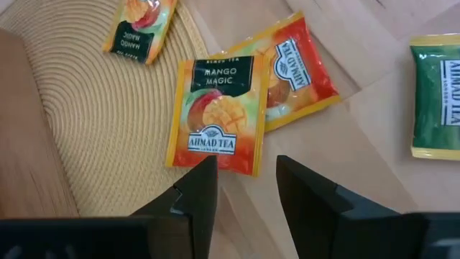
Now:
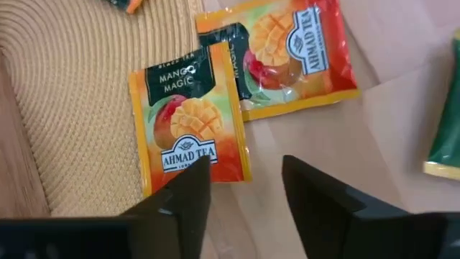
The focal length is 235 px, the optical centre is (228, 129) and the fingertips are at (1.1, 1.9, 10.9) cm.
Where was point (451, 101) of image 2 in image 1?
[420, 95]
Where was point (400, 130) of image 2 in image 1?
[385, 125]
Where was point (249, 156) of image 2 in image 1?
[260, 158]
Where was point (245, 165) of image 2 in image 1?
[256, 164]
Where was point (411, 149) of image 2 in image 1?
[398, 140]
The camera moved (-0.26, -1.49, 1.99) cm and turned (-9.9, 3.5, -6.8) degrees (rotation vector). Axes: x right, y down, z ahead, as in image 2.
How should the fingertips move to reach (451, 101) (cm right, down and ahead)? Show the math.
Same point in image 1: (420, 95)
Lens distortion: small
Corrected for the turn = (420, 95) rotated by (9.9, -3.5, 6.8) degrees = (408, 77)
Shift in x = 408 − 451 = -43 px
Pixels from centre = 408 − 228 = 180 px
Depth = (focal length × move right − pixels from centre × move ahead) / shift = (235 × (-0.26) − 180 × 1.99) / (-43) = (-61.1 − 358.2) / (-43) = -419.3 / (-43) = 9.8 cm
Right of the camera ≈ 9.5 cm
Down from the camera ≈ -1.2 cm
From the fingertips = (right, down, depth) − fingertips = (9.5, -1.2, 9.8) − (1.1, 1.9, 10.9) = (8.4, -3.1, -1.1) cm
Would the fingertips close on that exact spot? no
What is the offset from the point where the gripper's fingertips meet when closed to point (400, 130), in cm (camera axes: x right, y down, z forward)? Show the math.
Same point in image 1: (385, 125)
Lens distortion: small
Corrected for the turn = (385, 125) rotated by (9.9, -3.5, 6.8) degrees = (368, 102)
Shift in x = 368 − 400 = -32 px
Pixels from centre = 368 − 228 = 140 px
Depth = (focal length × move right − pixels from centre × move ahead) / shift = (235 × (-0.26) − 140 × 1.99) / (-32) = (-61.1 − 278.6) / (-32) = -339.7 / (-32) = 10.6 cm
Right of the camera ≈ 7.9 cm
Down from the camera ≈ 0.1 cm
From the fingertips = (right, down, depth) − fingertips = (7.9, 0.1, 10.6) − (1.1, 1.9, 10.9) = (6.8, -1.8, -0.3) cm
Would the fingertips close on that exact spot? no
